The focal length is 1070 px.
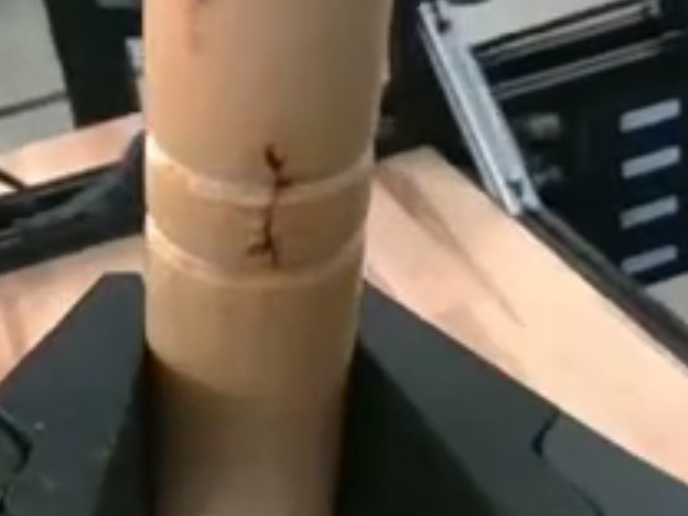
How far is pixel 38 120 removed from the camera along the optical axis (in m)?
2.661

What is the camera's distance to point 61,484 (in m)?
0.064

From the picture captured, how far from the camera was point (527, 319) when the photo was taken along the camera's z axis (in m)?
0.617

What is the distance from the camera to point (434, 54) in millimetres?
731

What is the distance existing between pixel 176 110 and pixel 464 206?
649 mm

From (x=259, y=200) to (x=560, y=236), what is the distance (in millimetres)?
616

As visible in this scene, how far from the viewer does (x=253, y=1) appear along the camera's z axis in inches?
2.73

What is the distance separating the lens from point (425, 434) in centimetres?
7.7

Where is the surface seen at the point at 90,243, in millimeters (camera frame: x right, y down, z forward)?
(-172, -9, 715)

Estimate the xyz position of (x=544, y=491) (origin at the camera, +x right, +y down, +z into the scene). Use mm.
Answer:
(11, 14, 69)

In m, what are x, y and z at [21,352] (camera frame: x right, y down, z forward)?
(-0.193, 0.057, 0.628)

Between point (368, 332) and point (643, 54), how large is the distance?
30.76 inches

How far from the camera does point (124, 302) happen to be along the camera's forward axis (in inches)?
3.82

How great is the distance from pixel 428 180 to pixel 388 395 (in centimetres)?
67.0

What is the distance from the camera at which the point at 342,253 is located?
83 mm

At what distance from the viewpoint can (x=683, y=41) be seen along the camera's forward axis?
0.832 metres

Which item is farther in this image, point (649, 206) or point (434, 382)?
point (649, 206)

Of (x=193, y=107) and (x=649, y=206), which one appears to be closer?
(x=193, y=107)
